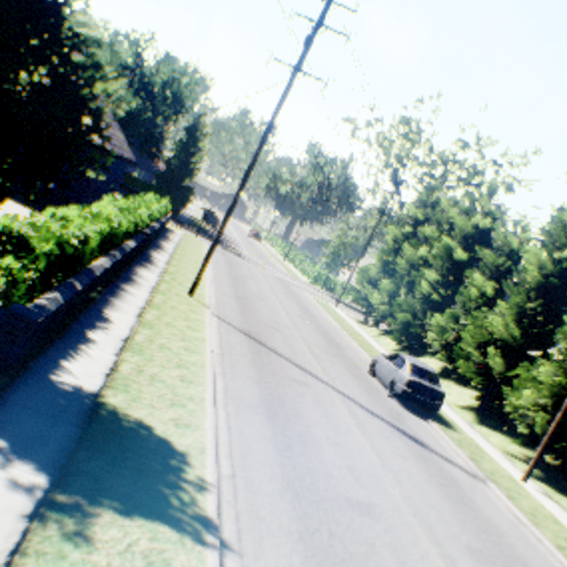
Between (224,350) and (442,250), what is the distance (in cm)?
2534

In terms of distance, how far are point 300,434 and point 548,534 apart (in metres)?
7.09

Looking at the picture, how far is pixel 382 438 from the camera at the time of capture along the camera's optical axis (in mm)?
17311

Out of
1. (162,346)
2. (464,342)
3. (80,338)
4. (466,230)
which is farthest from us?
(466,230)

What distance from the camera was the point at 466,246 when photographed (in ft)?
128

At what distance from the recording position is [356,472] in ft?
43.6

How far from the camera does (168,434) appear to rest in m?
10.4

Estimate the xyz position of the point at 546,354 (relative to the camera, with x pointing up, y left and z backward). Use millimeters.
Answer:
(-3495, -12569, -29581)

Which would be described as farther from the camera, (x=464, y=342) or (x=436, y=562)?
(x=464, y=342)

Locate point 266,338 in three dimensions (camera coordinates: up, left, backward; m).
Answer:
(-2.18, 0.59, -23.91)

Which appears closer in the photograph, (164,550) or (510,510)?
(164,550)

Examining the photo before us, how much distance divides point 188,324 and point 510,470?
1197 centimetres

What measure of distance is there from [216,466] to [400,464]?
7.07m

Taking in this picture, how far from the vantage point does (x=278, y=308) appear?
3446cm

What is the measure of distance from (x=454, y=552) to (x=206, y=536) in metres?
5.83

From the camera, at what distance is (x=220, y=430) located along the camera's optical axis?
473 inches

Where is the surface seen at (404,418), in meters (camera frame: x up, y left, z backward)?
(-4.78, -4.23, -21.63)

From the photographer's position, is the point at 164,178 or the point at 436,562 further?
the point at 164,178

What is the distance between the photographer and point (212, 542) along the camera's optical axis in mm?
7651

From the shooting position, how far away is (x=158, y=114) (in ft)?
216

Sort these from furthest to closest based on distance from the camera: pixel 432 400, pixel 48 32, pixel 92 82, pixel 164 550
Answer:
pixel 432 400 > pixel 92 82 > pixel 48 32 > pixel 164 550

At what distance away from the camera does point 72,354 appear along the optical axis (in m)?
12.0

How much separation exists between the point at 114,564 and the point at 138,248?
901 inches
